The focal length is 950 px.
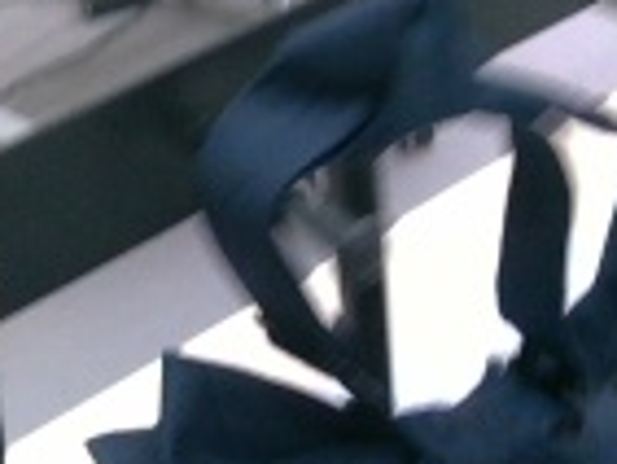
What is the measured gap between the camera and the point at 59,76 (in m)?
1.980

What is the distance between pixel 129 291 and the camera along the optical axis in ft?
4.714

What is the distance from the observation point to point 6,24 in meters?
2.238

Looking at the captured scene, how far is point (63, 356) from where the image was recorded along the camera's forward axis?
1347 millimetres
